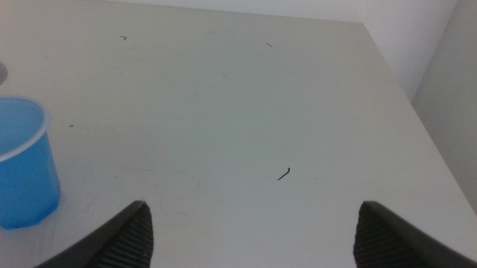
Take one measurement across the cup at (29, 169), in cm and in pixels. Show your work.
True size ≈ 9.1 cm
Endpoints: (29, 99), (29, 225)
Apparent size = 225 − 99 = 126 px
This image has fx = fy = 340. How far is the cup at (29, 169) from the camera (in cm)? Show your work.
Distance = focal length × true size ÷ apparent size = 340 × 9.1 ÷ 126 = 24.6 cm
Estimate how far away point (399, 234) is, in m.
0.090
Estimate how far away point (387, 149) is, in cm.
34.2
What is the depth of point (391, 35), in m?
0.598
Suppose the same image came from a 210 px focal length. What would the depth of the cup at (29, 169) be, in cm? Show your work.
Distance = focal length × true size ÷ apparent size = 210 × 9.1 ÷ 126 = 15.2 cm
